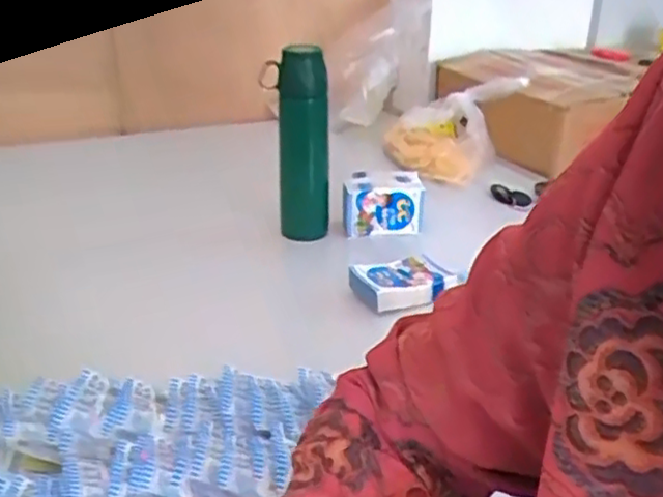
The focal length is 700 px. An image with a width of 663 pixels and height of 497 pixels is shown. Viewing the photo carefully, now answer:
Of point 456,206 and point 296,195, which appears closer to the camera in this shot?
point 296,195

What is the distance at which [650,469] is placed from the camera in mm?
235

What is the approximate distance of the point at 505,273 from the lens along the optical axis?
305 mm

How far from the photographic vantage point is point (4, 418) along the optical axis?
0.530 m

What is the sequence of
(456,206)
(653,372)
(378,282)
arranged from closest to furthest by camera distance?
1. (653,372)
2. (378,282)
3. (456,206)

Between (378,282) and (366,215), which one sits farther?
(366,215)

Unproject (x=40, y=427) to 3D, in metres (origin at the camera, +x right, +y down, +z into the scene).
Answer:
(-0.221, 0.136, 0.532)

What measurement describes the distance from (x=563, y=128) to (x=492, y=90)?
227 mm

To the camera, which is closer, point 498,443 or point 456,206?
point 498,443

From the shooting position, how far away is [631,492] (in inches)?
9.30

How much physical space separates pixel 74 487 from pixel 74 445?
6.8 cm

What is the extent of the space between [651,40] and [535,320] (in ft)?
5.702

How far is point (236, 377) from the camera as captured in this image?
1.953ft

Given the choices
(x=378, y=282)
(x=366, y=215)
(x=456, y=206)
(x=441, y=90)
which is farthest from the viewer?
(x=441, y=90)

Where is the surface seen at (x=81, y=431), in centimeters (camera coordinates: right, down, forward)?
(-19.1, 14.0, 53.5)

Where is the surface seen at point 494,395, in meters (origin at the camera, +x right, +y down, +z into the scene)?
(0.071, 0.063, 0.303)

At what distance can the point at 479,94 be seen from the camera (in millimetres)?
1424

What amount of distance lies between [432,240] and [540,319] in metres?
0.820

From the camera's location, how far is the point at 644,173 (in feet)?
0.782

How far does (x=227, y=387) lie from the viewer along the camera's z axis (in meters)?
0.588

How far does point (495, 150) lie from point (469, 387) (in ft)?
3.336

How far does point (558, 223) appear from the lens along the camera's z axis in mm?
281

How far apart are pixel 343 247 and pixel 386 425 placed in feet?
2.385
